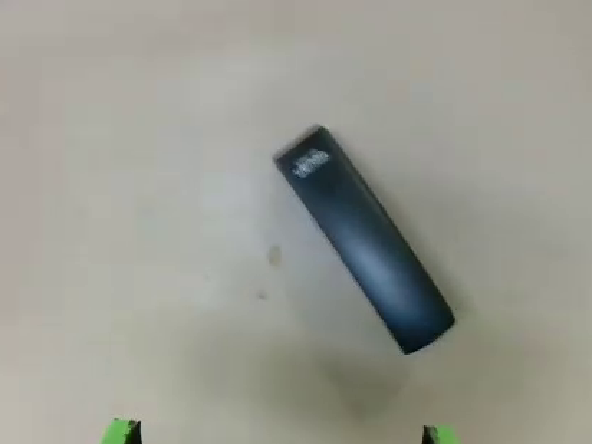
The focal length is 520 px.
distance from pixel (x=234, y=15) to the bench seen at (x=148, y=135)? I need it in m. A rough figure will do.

0.08 metres

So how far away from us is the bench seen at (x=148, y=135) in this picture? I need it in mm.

276 millimetres

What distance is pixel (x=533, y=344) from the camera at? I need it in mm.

250 millimetres

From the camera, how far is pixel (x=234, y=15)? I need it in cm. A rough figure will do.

27 centimetres

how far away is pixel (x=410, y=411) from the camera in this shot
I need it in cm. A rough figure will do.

27 centimetres

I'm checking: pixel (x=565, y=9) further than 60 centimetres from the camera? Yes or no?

no

